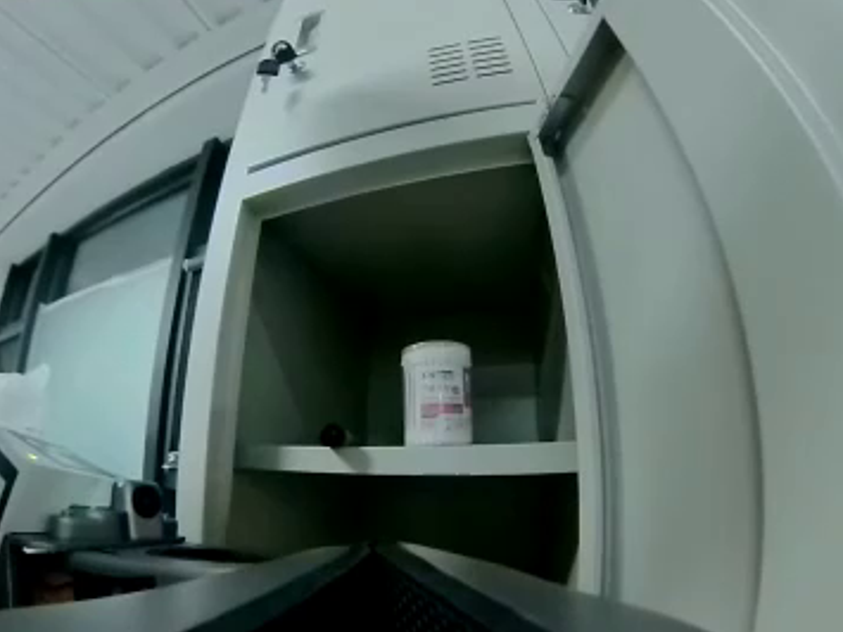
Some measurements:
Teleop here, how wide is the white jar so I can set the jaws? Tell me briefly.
Close to 4.7 cm.
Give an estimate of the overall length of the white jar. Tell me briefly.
Roughly 7.5 cm at its longest.
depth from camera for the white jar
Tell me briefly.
Looks like 25.6 cm.
